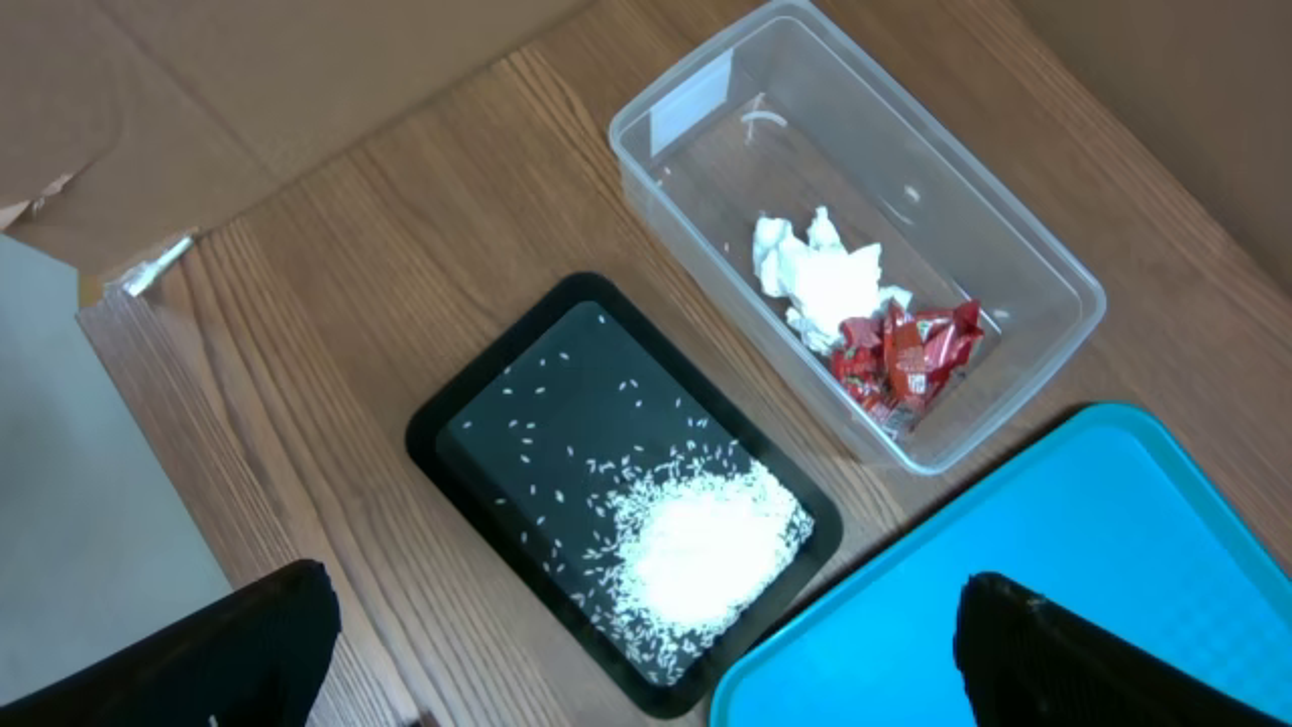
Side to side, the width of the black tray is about 196 mm.
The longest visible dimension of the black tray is 288 mm.
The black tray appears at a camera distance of 506 mm.
